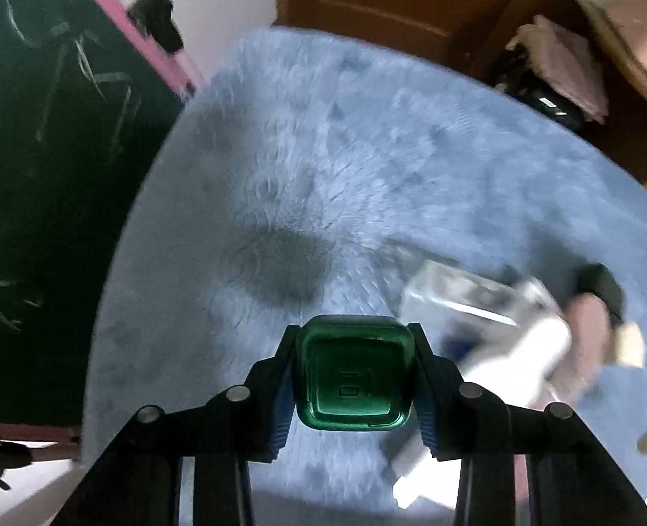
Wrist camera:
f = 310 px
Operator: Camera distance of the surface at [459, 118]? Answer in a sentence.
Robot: In this image, the depth of the surface at [459, 118] is roughly 22.7 centimeters.
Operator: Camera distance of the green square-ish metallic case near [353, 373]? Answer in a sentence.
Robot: In this image, the depth of the green square-ish metallic case near [353, 373] is roughly 9.0 centimeters.
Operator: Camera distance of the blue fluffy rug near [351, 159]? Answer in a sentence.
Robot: In this image, the depth of the blue fluffy rug near [351, 159] is roughly 21.2 centimeters.
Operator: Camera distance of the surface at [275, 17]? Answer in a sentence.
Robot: In this image, the depth of the surface at [275, 17] is roughly 98.2 centimeters.
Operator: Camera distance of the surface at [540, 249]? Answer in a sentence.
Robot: In this image, the depth of the surface at [540, 249] is roughly 20.5 centimeters.
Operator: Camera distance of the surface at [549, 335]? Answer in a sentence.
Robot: In this image, the depth of the surface at [549, 335] is roughly 14.0 centimeters.
